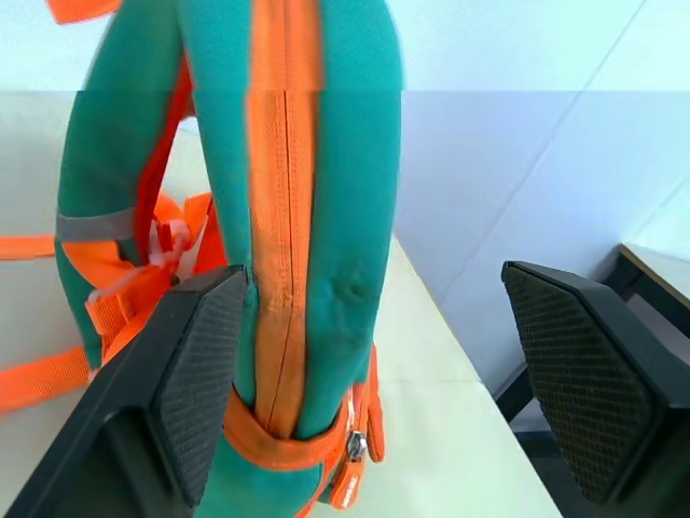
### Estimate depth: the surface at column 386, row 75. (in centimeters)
10.0 centimeters

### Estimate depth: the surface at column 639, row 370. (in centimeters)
6.1 centimeters

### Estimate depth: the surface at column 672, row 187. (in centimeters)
84.8 centimeters

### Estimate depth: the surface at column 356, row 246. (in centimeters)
10.4 centimeters

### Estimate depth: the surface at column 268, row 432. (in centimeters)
11.9 centimeters

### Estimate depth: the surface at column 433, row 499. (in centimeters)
26.1 centimeters

